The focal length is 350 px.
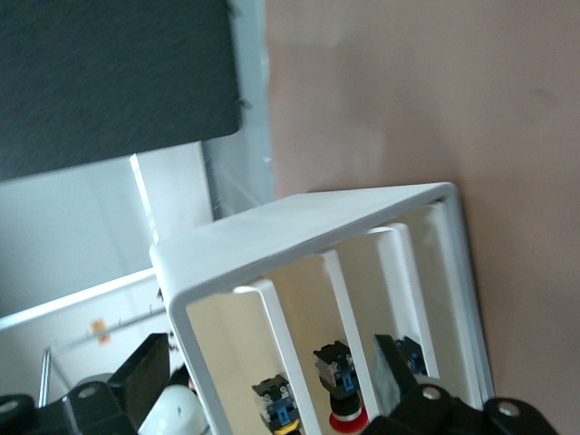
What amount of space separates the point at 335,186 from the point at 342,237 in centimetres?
27.4

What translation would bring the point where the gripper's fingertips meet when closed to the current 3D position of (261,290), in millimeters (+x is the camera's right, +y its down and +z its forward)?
(-13, -11, 97)

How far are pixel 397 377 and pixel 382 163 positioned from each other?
364 millimetres

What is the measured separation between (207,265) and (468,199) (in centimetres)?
26.1

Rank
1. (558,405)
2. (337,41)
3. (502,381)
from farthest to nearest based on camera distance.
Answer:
(337,41) > (502,381) > (558,405)

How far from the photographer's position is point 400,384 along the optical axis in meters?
0.115

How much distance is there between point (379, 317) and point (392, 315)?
1.4cm

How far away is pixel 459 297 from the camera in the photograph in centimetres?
37.0

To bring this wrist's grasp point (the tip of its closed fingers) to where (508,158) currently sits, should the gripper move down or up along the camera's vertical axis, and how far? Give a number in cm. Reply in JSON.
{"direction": "up", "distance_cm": 11.7}

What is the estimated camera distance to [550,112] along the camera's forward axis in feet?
0.869

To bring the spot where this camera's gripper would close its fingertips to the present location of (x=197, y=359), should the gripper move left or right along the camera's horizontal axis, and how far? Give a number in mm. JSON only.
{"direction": "left", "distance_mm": 59}

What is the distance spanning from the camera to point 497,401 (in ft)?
0.327

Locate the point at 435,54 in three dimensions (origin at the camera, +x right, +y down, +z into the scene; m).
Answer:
(0.138, -0.161, 0.337)

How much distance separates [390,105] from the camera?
0.408m

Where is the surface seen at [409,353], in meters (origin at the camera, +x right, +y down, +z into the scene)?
(0.115, 0.131, 0.344)

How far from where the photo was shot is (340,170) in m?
0.540

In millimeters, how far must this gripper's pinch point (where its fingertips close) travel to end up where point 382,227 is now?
187

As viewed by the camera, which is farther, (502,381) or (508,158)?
(502,381)

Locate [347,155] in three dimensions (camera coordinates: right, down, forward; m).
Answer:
(0.080, -0.096, 0.511)

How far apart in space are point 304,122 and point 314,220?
0.286 meters

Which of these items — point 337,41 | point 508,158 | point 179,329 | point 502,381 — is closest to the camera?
point 179,329

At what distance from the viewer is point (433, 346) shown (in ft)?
1.184

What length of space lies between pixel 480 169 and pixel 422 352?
0.602 feet

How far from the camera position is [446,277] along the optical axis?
0.369 m

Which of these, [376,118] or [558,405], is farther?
[376,118]

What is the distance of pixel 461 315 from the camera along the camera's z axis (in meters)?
0.375
